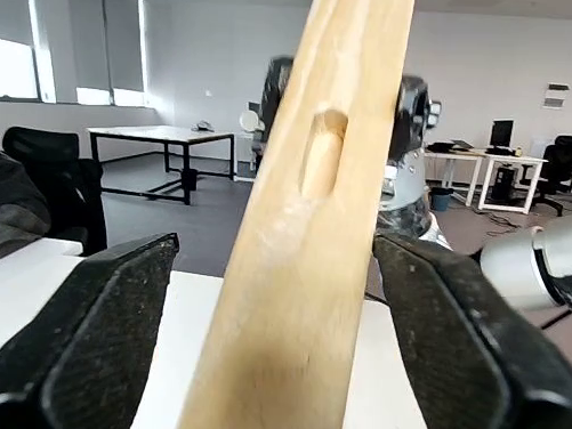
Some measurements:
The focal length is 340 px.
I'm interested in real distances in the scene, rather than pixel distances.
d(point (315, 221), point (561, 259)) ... 294 millimeters.
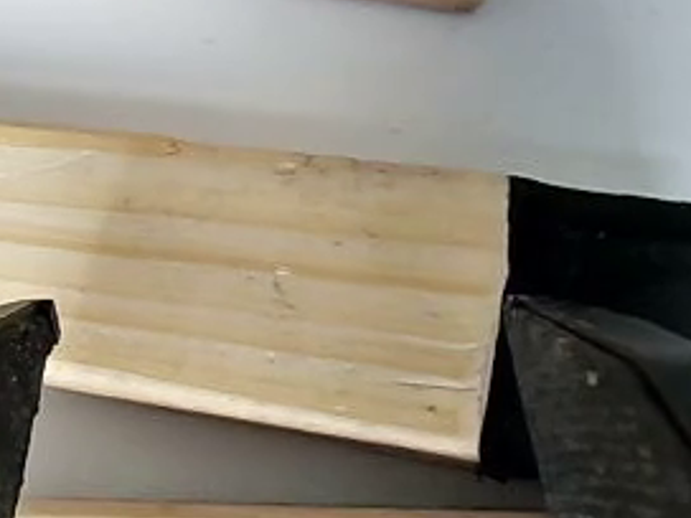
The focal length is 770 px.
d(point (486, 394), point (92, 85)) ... 90 millimeters.
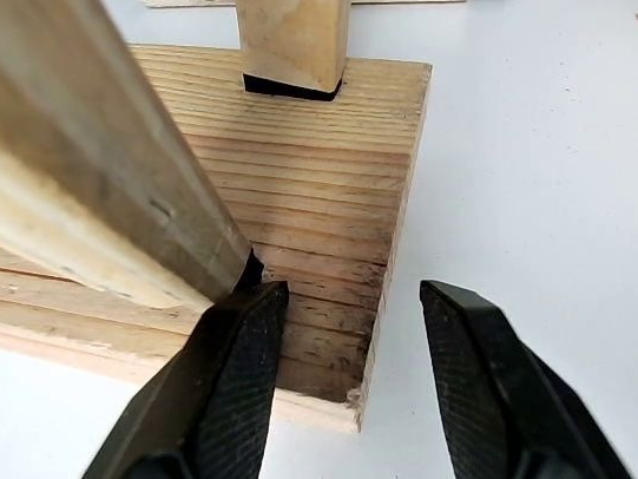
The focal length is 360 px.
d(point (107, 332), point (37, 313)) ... 22 millimeters.
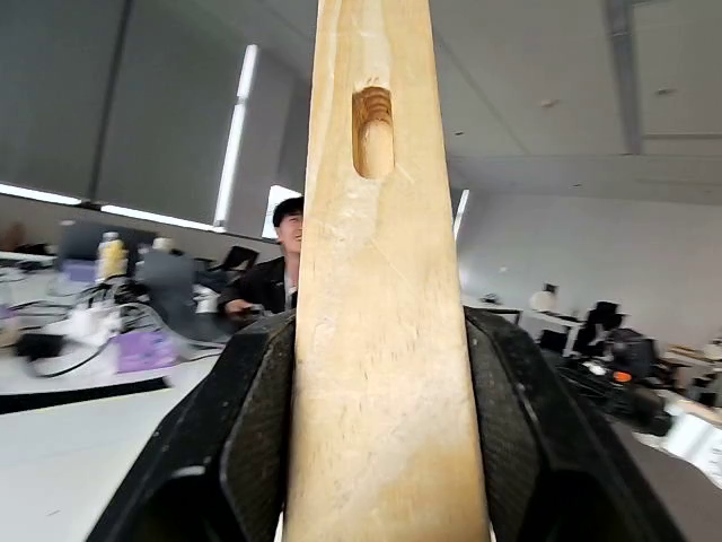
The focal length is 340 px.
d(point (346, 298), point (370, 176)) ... 36 millimeters.
